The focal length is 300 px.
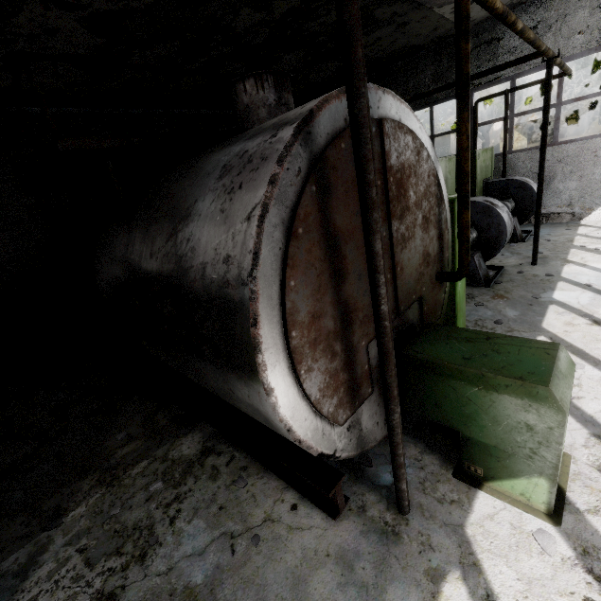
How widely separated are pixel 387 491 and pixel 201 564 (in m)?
1.91

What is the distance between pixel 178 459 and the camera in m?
4.08

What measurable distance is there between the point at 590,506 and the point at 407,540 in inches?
63.6

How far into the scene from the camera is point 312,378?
2.38 metres

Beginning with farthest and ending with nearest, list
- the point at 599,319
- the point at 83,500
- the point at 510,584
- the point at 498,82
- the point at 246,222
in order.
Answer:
the point at 498,82
the point at 599,319
the point at 83,500
the point at 510,584
the point at 246,222

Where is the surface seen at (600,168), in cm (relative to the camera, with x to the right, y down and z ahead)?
(970, -427, 979)

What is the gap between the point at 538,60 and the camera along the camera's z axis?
9.79 meters

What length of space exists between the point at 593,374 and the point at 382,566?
12.3ft

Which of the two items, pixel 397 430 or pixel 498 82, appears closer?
pixel 397 430

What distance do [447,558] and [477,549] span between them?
269mm

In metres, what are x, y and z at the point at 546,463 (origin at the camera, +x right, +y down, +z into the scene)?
(2.01, 1.33, 2.47)

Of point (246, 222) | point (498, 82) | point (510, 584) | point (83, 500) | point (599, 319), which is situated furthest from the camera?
point (498, 82)

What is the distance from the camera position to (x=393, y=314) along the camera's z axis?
10.6ft

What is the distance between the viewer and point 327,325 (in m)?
2.44

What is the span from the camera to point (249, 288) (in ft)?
6.33

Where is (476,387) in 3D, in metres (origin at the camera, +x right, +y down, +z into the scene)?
(1.53, 0.75, 2.63)

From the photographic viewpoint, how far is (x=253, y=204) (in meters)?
1.98

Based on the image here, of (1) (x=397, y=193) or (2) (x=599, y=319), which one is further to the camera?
(2) (x=599, y=319)

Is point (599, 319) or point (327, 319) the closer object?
point (327, 319)

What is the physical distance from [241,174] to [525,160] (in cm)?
1293

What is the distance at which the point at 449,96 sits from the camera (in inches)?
463

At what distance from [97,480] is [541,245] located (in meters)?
11.8

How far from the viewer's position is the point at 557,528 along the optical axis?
254cm
